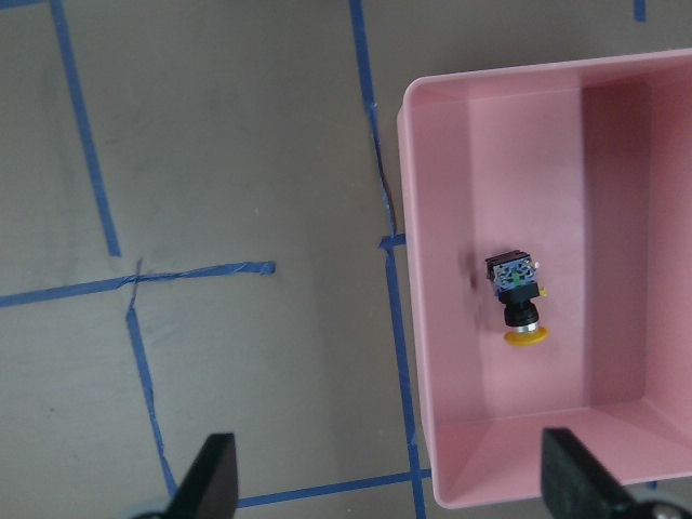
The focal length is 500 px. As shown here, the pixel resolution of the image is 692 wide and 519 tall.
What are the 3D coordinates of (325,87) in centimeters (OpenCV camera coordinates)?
(-1.7, -14.2, 40.8)

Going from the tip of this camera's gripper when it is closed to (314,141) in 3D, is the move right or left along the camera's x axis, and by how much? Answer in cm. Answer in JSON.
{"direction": "left", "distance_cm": 4.0}

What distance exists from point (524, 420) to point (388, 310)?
0.170m

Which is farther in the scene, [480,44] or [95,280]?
[95,280]

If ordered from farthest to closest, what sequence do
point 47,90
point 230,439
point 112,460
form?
point 112,460
point 47,90
point 230,439

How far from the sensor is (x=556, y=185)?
43.2 centimetres

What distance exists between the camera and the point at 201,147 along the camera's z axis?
41.5 cm

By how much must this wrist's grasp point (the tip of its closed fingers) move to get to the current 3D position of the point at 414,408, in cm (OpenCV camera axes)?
(5.2, 8.2, 31.6)

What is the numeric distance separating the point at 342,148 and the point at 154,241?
179 mm

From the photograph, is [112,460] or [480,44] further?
[112,460]

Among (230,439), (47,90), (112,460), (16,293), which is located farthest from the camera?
(112,460)

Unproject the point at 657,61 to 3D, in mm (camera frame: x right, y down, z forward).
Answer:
(208, -134, 334)

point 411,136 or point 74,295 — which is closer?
point 411,136

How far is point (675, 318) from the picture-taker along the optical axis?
0.431m

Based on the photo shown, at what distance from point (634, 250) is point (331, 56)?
0.315 metres

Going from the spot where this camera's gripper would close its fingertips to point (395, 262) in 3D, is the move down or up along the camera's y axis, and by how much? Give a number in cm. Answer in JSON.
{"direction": "up", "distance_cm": 5.7}

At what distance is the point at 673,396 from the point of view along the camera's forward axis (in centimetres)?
44.3

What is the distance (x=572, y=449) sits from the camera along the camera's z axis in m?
0.129

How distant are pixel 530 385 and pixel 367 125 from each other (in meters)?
0.283

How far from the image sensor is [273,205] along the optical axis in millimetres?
428

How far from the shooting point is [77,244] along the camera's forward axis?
0.428 metres

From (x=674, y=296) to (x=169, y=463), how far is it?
48.2 centimetres

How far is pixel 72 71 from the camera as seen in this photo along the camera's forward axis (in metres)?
0.398

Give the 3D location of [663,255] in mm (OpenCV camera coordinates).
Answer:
(274, -5, 435)

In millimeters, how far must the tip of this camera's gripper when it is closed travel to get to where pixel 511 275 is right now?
290

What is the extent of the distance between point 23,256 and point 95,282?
0.063 meters

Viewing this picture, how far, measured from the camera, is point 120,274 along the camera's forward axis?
0.436 m
